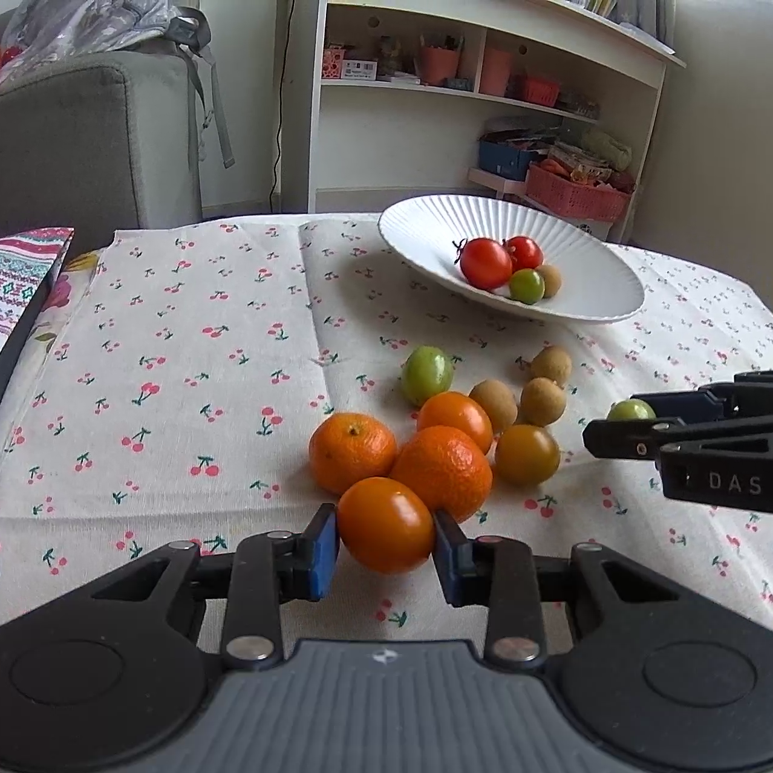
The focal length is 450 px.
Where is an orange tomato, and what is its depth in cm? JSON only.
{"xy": [386, 528], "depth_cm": 13.4}
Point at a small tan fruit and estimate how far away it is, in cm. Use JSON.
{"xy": [544, 400], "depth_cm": 22.9}
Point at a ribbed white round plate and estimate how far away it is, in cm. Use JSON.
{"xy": [423, 227], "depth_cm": 34.9}
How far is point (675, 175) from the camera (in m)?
0.98
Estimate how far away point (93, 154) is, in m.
0.29
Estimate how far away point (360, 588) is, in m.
0.17
